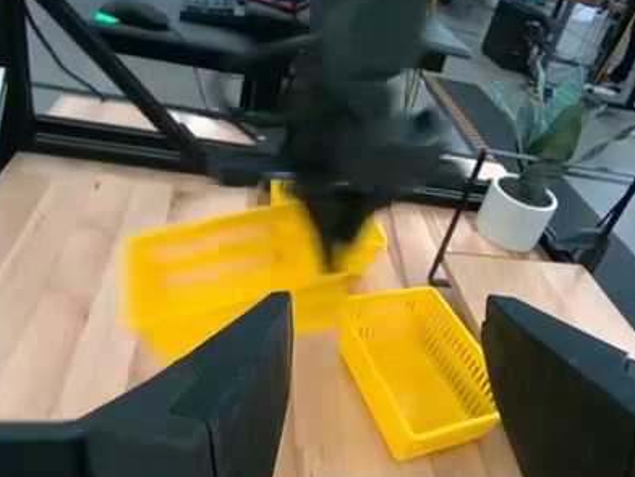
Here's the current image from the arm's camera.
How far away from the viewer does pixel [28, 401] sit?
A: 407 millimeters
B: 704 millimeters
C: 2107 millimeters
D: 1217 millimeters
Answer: A: 407 millimeters
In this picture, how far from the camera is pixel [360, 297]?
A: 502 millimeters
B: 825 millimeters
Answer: A: 502 millimeters
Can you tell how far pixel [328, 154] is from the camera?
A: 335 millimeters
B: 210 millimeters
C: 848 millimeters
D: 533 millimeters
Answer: A: 335 millimeters
